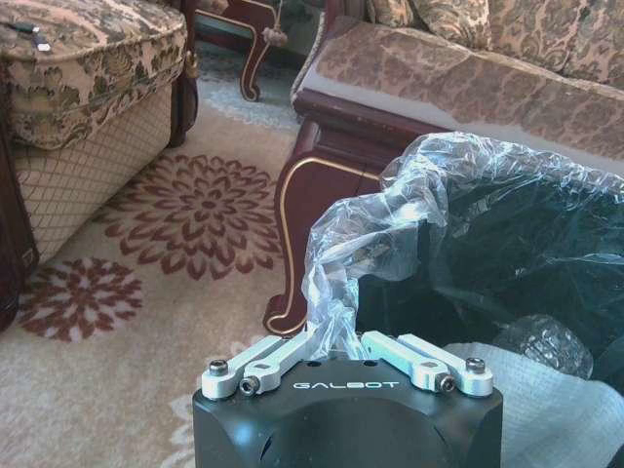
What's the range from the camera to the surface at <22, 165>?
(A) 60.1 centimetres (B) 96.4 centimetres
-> A
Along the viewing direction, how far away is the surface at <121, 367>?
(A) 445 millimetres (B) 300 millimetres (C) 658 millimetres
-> C
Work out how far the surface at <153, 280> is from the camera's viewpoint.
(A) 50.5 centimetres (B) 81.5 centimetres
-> B
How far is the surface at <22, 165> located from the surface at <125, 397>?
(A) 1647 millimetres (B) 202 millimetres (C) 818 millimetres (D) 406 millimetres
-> D
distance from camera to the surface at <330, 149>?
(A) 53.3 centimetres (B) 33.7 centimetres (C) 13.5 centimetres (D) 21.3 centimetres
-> A
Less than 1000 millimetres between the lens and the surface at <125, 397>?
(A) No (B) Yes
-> B
